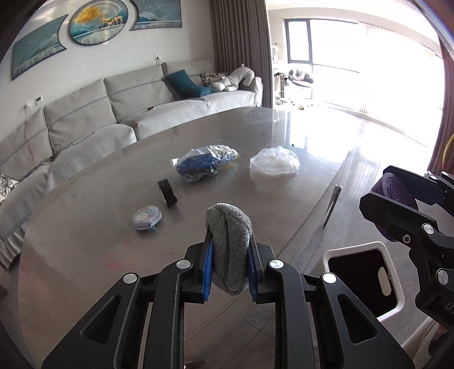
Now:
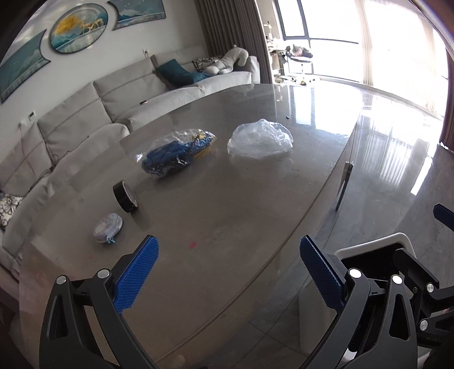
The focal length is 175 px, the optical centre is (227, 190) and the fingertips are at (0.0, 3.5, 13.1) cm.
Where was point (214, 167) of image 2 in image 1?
[236, 179]
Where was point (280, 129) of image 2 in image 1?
[292, 155]
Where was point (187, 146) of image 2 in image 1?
[218, 159]
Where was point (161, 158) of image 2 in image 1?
[197, 165]
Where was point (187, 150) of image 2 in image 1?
[219, 162]
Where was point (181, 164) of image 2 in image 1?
[212, 172]
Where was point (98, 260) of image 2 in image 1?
[137, 245]
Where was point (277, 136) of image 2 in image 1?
[290, 161]
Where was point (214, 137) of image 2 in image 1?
[237, 155]
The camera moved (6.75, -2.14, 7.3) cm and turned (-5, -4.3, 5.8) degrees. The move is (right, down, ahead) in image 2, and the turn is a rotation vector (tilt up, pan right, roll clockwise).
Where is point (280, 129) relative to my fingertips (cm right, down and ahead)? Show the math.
Match in image 1: (292, 155)
Lens distortion: too large to triangulate
Depth by eye ≈ 24.4 cm
Right of the camera ≈ 7.9 cm
Down from the camera ≈ -9.1 cm
From the fingertips = (right, down, depth) - fingertips = (7.9, -9.1, 24.4) - (0.0, 3.5, 13.1) = (7.9, -12.6, 11.3) cm
Is that point where the fingertips would close? no
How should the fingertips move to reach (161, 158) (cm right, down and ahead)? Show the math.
Match in image 1: (197, 165)
Lens distortion: too large to triangulate
Depth by eye ≈ 26.8 cm
Right of the camera ≈ -10.9 cm
Down from the camera ≈ -5.3 cm
From the fingertips = (right, down, depth) - fingertips = (-10.9, -5.3, 26.8) - (0.0, 3.5, 13.1) = (-10.9, -8.8, 13.7) cm
Is that point where the fingertips would close? no
